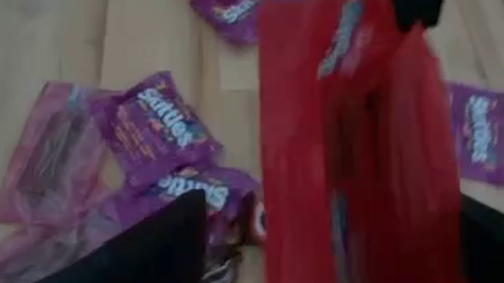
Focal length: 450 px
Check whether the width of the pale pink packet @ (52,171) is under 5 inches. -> yes
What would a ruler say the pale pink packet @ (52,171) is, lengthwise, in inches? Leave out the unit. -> 4.1
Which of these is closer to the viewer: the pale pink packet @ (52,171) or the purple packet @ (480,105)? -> pale pink packet
